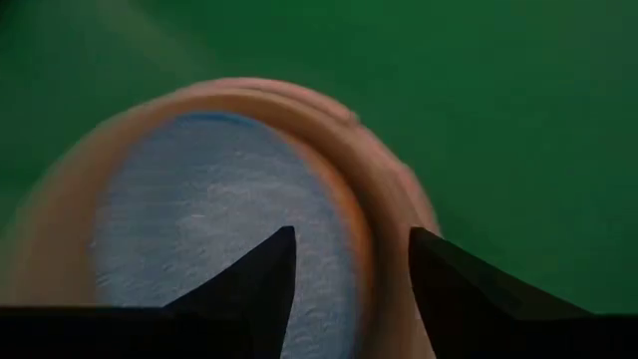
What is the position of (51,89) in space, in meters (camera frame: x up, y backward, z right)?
(0.090, -0.315, -0.266)

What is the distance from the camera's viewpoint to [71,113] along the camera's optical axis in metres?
0.303

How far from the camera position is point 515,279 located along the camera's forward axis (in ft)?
0.223

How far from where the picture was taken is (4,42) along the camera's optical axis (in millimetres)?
345

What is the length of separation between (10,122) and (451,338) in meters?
0.438

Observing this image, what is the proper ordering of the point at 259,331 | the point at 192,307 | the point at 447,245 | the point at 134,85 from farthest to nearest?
the point at 134,85
the point at 447,245
the point at 259,331
the point at 192,307

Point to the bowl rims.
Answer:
[384, 209]

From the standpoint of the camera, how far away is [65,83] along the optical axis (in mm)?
311

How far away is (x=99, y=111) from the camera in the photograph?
291mm

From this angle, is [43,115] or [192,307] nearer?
[192,307]

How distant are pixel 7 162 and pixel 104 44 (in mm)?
155

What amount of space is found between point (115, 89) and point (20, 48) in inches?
5.90

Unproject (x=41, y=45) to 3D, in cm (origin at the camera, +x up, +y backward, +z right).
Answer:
(13.8, -32.8, -28.7)

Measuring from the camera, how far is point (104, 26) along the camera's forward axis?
0.303m

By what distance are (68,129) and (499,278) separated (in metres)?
0.367

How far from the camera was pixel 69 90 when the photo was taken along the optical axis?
12.12 inches

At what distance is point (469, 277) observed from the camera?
0.225 feet
